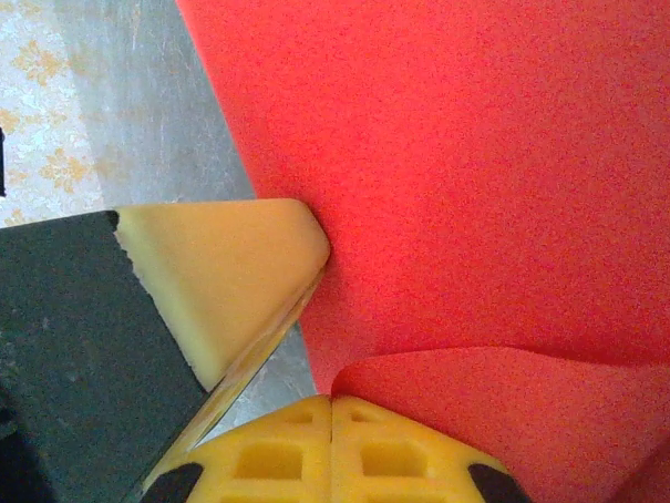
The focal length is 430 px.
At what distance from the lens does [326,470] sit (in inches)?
2.45

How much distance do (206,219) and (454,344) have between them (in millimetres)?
47

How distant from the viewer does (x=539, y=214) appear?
0.170 ft

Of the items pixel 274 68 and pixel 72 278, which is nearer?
pixel 72 278

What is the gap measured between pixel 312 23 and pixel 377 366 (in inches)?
2.56

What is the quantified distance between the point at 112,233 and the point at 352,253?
0.044 meters

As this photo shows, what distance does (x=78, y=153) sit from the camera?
0.553m

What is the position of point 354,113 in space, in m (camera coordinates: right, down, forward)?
(0.004, -0.025, 0.077)

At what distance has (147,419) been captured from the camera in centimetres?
6.4

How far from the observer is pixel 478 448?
0.222 feet

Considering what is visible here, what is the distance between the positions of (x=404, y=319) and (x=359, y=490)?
2.9 cm

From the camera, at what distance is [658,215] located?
0.042 m

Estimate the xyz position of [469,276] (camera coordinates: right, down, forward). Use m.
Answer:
(0.019, 0.004, 0.062)

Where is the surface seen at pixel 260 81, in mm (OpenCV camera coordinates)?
(-18, -40, 103)

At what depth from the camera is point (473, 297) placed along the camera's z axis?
6.2 cm

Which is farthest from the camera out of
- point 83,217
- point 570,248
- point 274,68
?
point 274,68

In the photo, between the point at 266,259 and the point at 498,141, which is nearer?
the point at 498,141

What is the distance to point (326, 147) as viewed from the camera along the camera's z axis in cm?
8.7

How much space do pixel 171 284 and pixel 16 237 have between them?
0.025 m

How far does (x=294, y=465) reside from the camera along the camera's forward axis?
0.071 metres

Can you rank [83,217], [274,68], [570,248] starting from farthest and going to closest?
[274,68]
[83,217]
[570,248]

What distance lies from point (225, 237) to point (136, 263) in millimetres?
16

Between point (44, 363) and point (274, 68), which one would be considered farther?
point (274, 68)
